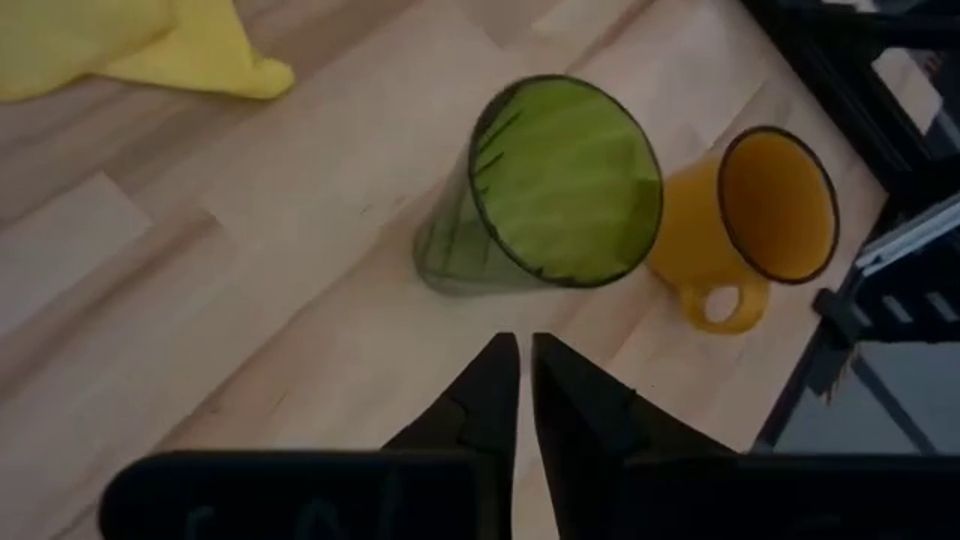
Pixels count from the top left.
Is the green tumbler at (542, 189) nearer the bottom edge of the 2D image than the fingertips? no
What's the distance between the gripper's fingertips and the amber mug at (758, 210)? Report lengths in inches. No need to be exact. 14
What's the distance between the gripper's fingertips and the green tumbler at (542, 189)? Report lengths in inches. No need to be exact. 7
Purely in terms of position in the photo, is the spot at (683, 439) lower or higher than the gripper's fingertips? lower
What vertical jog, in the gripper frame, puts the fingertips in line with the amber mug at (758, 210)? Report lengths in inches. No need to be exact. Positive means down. 1
